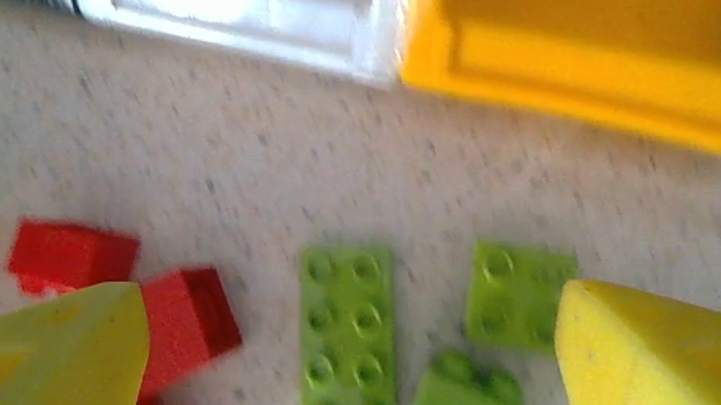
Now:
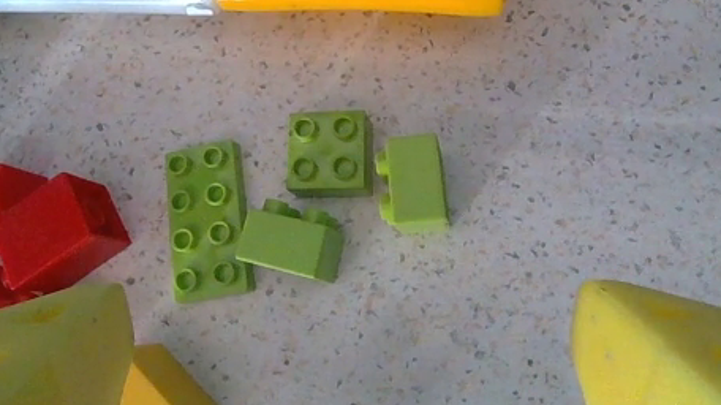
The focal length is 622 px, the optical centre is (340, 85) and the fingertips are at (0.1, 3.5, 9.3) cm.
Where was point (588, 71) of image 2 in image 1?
out of view
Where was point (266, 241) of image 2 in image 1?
out of view
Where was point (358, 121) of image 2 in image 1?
[563, 266]
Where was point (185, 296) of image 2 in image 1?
out of view
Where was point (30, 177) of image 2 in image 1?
[124, 243]
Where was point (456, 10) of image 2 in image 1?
out of view
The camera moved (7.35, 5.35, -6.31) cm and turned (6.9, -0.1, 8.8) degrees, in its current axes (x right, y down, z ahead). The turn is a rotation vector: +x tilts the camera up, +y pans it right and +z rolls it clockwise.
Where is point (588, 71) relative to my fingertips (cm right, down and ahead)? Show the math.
Same point in image 1: out of view, so can't triangulate
Estimated depth ≈ 25.4 cm
Right of the camera = (x − centre x) × depth ÷ focal length = (588 − 340) × 25.4 ÷ 622 = 10.1 cm
Down from the camera = (y − centre y) × depth ÷ focal length = (71 − 85) × 25.4 ÷ 622 = -0.6 cm
From the fingertips = (right, down, depth) − fingertips = (10.1, -0.6, 25.4) − (0.1, 3.5, 9.3) = (10.0, -4.1, 16.1) cm
Would the fingertips close on that exact spot? no
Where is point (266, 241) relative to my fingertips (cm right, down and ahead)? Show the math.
Same point in image 1: out of view, so can't triangulate
Estimated depth ≈ 22.6 cm
Right of the camera = (x − centre x) × depth ÷ focal length = (266 − 340) × 22.6 ÷ 622 = -2.7 cm
Down from the camera = (y − centre y) × depth ÷ focal length = (241 − 85) × 22.6 ÷ 622 = 5.7 cm
From the fingertips = (right, down, depth) − fingertips = (-2.7, 5.7, 22.6) − (0.1, 3.5, 9.3) = (-2.8, 2.2, 13.3) cm
Would the fingertips close on that exact spot? no
